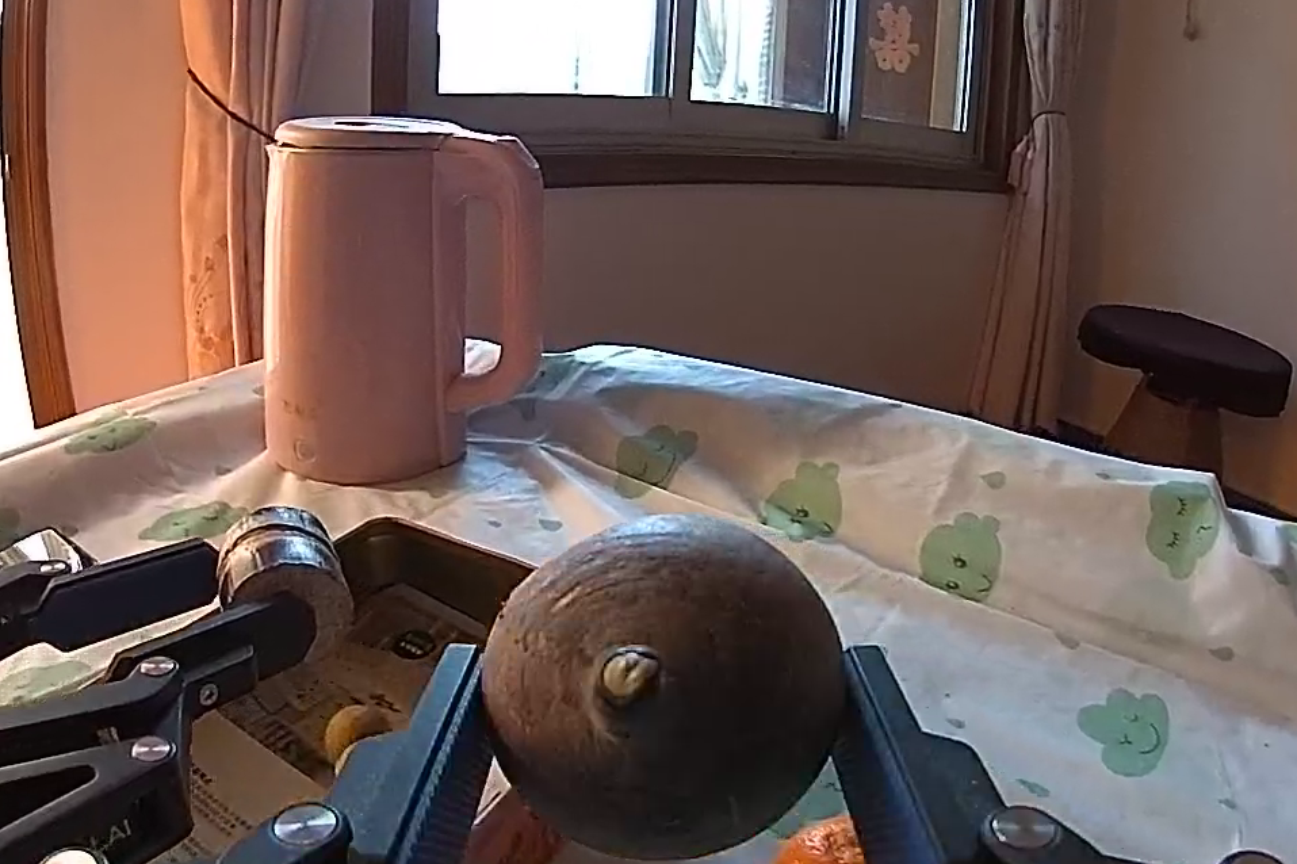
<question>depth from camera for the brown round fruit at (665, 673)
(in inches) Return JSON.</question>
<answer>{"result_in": 3.5}</answer>
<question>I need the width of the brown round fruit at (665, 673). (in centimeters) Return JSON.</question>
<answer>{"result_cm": 4.3}</answer>
